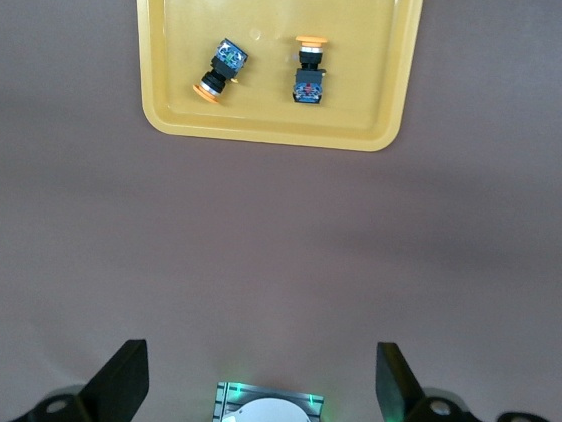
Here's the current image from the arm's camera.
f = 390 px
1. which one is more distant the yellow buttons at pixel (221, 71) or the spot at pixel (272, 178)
the spot at pixel (272, 178)
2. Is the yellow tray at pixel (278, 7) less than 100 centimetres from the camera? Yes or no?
yes
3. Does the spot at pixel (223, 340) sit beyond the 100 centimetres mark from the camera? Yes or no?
no
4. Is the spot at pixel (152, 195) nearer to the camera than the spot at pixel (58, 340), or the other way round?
the spot at pixel (152, 195)
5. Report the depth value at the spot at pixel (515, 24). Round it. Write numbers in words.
forty-seven centimetres
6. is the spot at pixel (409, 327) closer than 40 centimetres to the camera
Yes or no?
no
